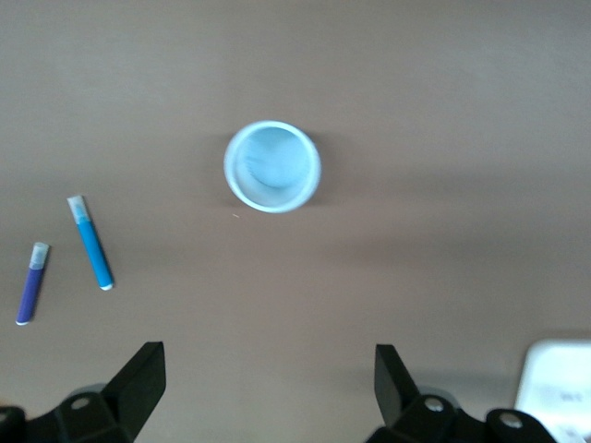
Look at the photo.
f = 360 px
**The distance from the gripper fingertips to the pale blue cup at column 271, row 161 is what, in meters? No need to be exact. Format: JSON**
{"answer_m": 0.31}

